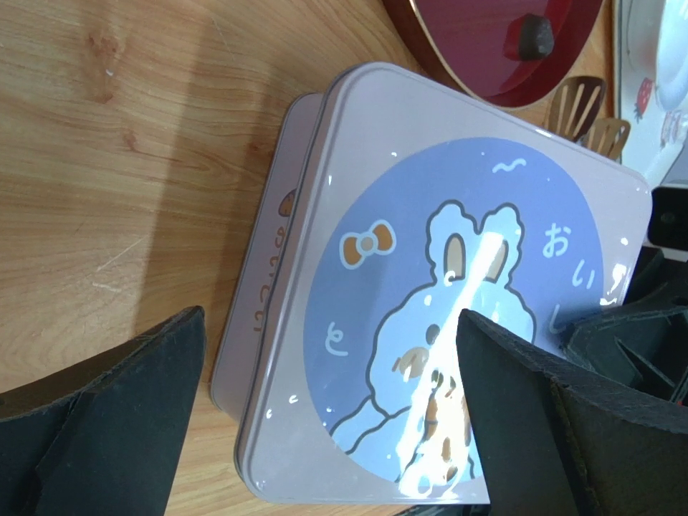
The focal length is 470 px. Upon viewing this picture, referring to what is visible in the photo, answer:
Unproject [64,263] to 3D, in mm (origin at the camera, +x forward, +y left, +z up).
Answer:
(183, 112, -2)

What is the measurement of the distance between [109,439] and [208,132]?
0.159m

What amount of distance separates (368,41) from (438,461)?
8.97 inches

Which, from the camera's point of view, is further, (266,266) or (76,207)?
(266,266)

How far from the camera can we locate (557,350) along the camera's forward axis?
9.29 inches

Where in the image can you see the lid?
(448, 312)

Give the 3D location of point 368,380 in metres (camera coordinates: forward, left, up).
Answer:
(0.195, -0.010, -0.052)

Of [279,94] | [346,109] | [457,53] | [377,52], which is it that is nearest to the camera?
[346,109]

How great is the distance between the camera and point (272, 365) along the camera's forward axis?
0.573 feet

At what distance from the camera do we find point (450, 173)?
0.193m

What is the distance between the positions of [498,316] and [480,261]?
3.0cm

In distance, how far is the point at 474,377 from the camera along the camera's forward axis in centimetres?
12.7

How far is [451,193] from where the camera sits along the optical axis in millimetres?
195

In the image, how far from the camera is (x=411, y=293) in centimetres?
19.5

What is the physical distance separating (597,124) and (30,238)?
52.9 centimetres

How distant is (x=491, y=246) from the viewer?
0.208m

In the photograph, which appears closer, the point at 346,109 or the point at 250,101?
the point at 346,109

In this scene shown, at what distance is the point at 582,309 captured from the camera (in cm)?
24.1
